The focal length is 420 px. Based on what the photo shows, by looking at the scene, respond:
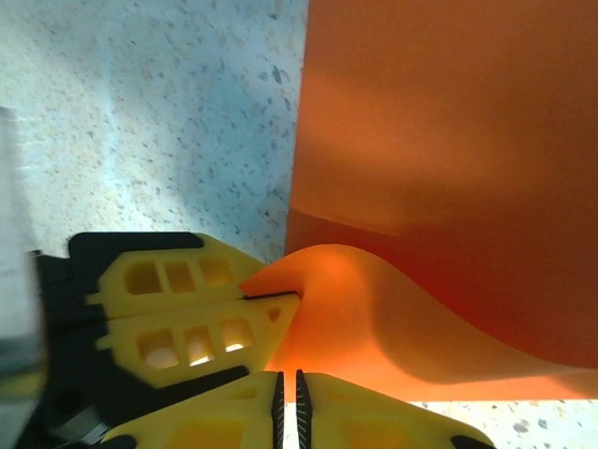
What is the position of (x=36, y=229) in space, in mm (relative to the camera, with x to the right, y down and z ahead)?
(-245, 5, 380)

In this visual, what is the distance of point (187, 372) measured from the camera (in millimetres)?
104

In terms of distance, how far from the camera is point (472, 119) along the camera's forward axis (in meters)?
0.092

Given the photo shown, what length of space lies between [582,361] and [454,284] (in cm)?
3.0

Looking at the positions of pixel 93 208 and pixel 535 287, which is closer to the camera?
pixel 535 287

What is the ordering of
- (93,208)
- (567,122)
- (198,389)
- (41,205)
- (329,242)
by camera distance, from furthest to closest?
(41,205), (93,208), (329,242), (198,389), (567,122)

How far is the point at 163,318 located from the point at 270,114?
0.070 m

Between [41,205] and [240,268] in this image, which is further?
[41,205]

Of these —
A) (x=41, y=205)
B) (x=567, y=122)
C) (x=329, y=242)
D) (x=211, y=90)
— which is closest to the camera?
(x=567, y=122)

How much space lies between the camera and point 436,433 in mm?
63

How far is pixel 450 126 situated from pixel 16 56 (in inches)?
12.55

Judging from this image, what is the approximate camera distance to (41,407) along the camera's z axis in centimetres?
9.6

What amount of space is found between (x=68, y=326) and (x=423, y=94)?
101 millimetres

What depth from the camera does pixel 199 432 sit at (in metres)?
0.069

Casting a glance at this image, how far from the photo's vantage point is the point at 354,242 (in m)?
0.123

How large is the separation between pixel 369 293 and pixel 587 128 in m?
0.063

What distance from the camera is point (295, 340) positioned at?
0.468 ft

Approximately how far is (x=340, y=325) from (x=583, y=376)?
61 millimetres

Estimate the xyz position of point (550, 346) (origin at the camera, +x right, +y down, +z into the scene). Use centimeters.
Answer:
(5.5, 2.7, 9.2)

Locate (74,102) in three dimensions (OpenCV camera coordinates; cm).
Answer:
(-13.1, -7.1, 24.0)

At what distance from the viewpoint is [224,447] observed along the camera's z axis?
0.224 feet

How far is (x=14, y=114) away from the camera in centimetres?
33.2

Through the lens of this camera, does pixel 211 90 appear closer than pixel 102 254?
No
